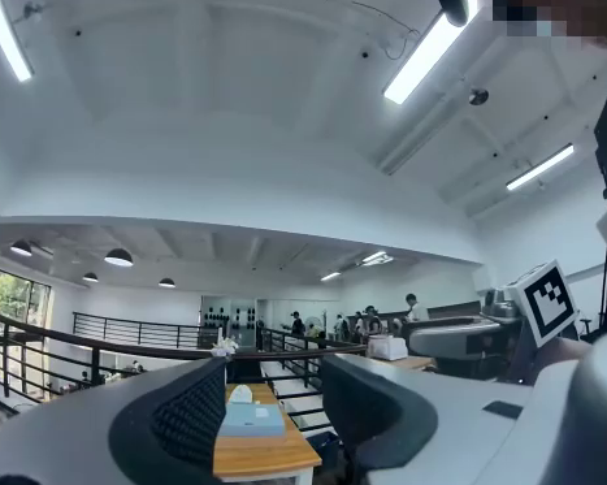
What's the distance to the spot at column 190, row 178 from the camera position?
The spot at column 190, row 178 sits about 1.78m away.
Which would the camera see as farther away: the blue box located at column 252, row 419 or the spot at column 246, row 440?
The blue box located at column 252, row 419, it's more distant.
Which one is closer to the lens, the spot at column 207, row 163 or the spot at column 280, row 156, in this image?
The spot at column 207, row 163, I think.
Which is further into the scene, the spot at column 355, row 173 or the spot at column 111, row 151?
The spot at column 355, row 173, by depth.
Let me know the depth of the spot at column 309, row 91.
The spot at column 309, row 91 sits about 2.10m away.
